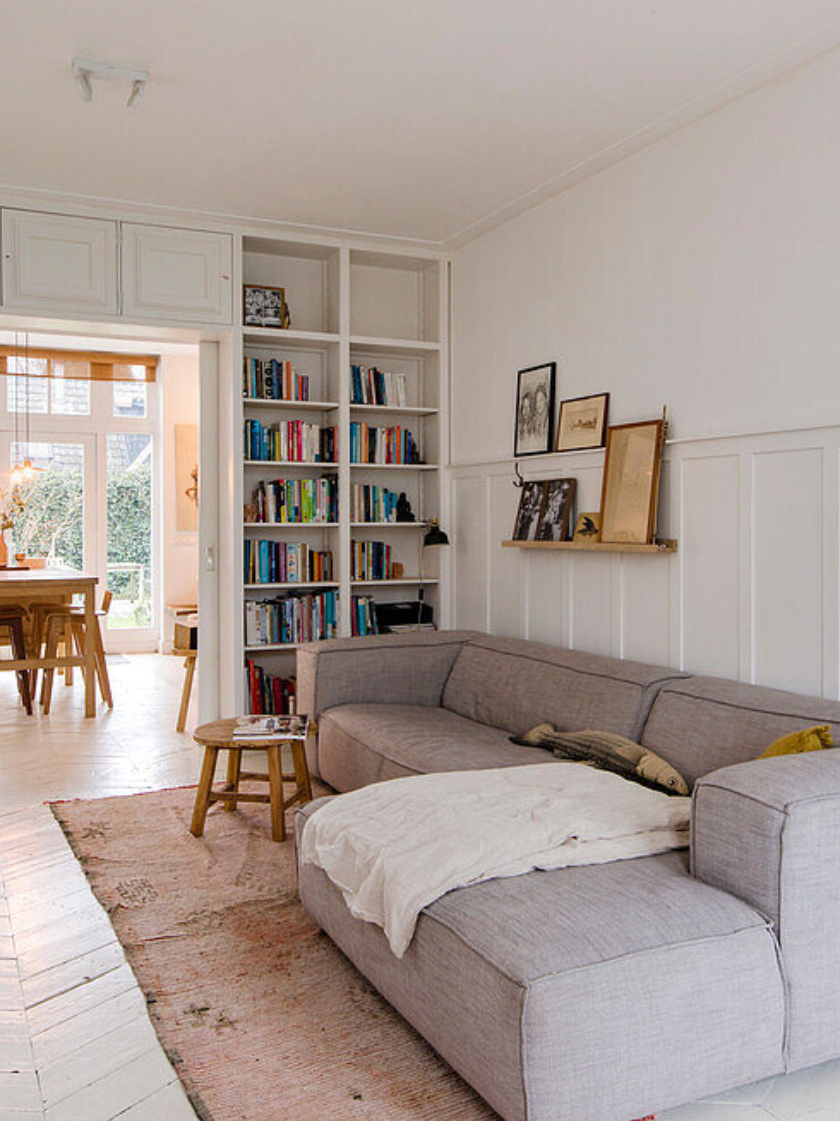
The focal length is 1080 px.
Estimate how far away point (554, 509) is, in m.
4.676
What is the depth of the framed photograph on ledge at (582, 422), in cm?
455.1
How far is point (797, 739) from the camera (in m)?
2.777
